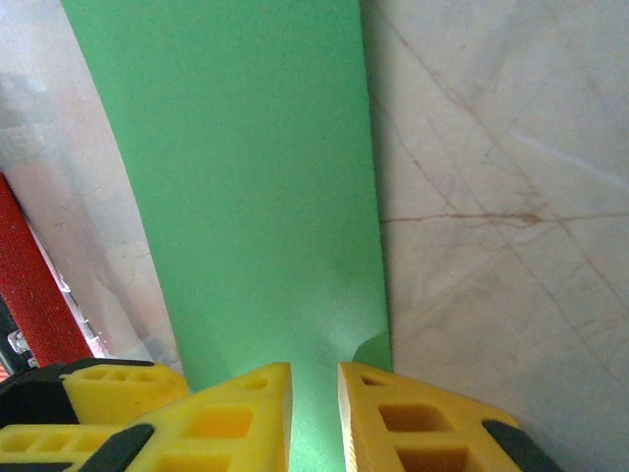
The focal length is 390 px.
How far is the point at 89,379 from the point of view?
179 mm

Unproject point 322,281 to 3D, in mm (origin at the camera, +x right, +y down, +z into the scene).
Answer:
(3, 9, 83)

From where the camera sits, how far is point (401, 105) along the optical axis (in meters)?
0.06

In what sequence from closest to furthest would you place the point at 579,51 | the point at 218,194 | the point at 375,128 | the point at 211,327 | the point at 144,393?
the point at 579,51
the point at 375,128
the point at 218,194
the point at 211,327
the point at 144,393

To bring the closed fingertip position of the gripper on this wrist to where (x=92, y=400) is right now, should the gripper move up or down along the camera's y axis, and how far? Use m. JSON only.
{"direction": "down", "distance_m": 0.038}

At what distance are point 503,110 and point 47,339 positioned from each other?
1.217 feet

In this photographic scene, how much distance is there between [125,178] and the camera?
5.45 inches

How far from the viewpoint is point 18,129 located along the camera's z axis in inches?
8.68

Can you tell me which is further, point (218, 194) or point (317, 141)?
point (218, 194)

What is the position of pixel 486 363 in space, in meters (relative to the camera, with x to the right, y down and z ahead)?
(0.029, 0.021, 0.064)

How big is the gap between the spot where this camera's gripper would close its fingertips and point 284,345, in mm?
15

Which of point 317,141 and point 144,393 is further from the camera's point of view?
point 144,393

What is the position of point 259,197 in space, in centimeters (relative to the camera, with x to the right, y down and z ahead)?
(-1.1, -0.9, 8.6)

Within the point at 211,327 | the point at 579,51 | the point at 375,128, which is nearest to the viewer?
the point at 579,51

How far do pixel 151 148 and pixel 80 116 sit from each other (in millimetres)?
54

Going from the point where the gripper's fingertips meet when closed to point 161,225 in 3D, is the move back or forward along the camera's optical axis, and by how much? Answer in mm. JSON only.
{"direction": "forward", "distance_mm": 36}

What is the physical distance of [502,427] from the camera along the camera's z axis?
6.1 centimetres

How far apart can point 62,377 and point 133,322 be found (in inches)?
1.86

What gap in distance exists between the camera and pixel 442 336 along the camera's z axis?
6.8cm

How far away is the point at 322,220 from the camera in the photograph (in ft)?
0.25

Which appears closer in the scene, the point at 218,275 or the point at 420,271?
the point at 420,271

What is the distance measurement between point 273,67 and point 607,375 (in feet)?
0.23

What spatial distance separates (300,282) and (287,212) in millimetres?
17

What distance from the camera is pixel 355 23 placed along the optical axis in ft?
0.18

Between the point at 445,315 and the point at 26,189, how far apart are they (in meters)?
0.31

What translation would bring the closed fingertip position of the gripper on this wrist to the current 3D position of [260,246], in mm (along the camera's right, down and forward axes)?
(-13, -33, 0)

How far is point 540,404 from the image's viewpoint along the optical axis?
6.0cm
